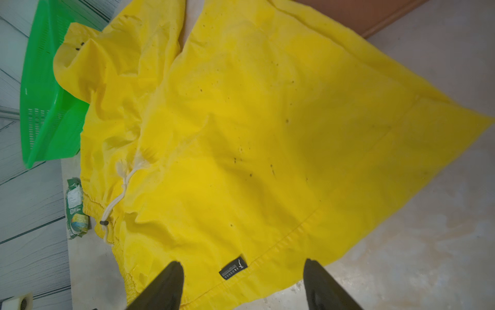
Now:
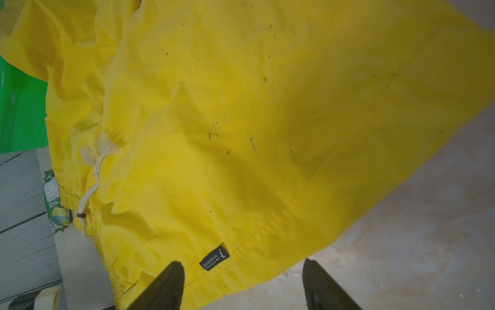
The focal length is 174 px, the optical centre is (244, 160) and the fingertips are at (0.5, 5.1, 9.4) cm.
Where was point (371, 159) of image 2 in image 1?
[372, 190]
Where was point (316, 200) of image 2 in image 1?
[327, 220]
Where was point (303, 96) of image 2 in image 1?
[318, 136]
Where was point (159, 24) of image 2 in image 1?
[198, 68]
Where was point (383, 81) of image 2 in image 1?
[380, 131]
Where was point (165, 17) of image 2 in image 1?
[203, 63]
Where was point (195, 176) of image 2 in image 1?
[221, 193]
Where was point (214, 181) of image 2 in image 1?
[238, 199]
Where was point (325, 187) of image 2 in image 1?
[335, 210]
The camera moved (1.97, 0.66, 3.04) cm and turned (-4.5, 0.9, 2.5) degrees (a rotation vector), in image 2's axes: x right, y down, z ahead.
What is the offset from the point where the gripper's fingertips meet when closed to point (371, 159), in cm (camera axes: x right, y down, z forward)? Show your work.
Same point in image 1: (372, 190)
Lens distortion: small, but non-square pixels can throw off triangulation
Estimated depth ≈ 11.0 cm
Right of the camera = (x - centre x) * depth / focal length = (371 - 244) * 11.0 / 174 = 8.0 cm
Down from the camera = (y - centre y) * depth / focal length = (159 - 160) * 11.0 / 174 = -0.1 cm
From the fingertips = (right, down, depth) - fingertips = (8.0, -0.1, 11.0) - (0.5, 5.1, 9.4) = (7.5, -5.2, 1.6) cm
Between the fingers? no
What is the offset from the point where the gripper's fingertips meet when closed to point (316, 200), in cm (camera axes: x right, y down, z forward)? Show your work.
Same point in image 1: (327, 220)
Lens distortion: small
Corrected for the turn = (327, 220) rotated by (4.5, -0.9, -2.5) degrees = (324, 201)
Parallax in x = 324 - 316 = 8 px, too small to triangulate
Estimated depth ≈ 12.6 cm
Right of the camera ≈ 5.3 cm
Down from the camera ≈ 2.7 cm
From the fingertips = (right, down, depth) - fingertips = (5.3, 2.7, 12.6) - (0.5, 5.1, 9.4) = (4.8, -2.4, 3.2) cm
Between the fingers? no
